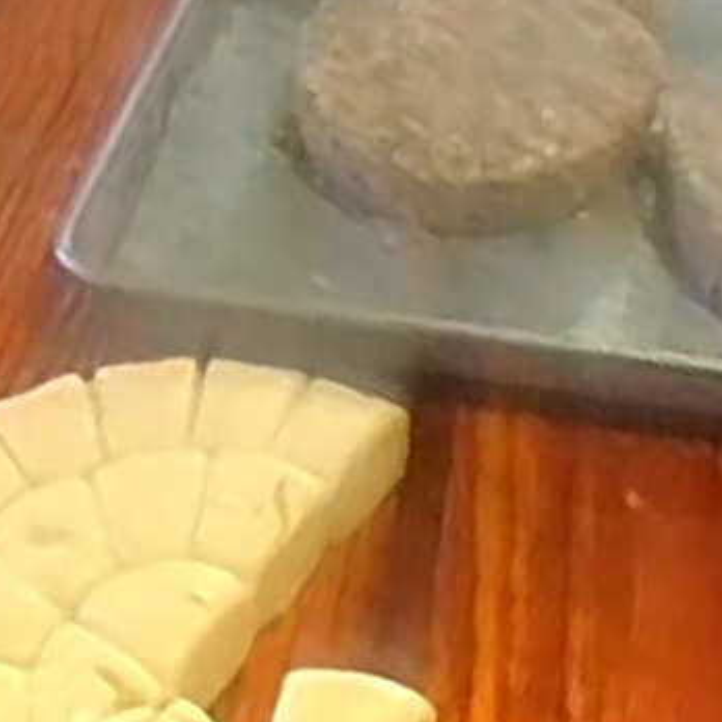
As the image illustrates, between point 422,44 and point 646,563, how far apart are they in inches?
13.42

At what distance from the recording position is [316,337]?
783mm

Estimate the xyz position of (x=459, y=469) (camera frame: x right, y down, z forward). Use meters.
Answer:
(0.046, 0.050, 0.759)

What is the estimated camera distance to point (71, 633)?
641mm

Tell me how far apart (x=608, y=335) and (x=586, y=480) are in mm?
123

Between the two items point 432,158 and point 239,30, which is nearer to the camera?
point 432,158

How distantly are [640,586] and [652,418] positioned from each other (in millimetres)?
93

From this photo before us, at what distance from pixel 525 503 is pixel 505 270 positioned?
0.530ft

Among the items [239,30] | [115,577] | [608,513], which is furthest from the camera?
[239,30]

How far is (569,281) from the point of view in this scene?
86.3cm

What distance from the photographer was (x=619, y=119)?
2.861 feet

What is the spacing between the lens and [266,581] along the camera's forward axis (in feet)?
2.200

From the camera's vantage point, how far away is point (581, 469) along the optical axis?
75.6 cm

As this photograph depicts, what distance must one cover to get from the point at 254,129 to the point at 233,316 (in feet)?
0.650

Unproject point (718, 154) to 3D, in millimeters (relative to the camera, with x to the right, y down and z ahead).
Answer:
(184, -106, 822)

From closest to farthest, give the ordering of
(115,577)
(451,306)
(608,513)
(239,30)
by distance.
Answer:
(115,577) < (608,513) < (451,306) < (239,30)

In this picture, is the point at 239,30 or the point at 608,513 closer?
the point at 608,513

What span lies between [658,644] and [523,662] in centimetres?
5.7

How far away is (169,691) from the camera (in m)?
0.626

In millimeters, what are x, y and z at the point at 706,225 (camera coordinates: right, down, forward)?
(176, -69, 822)

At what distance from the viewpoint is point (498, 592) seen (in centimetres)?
70.8

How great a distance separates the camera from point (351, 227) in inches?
34.62
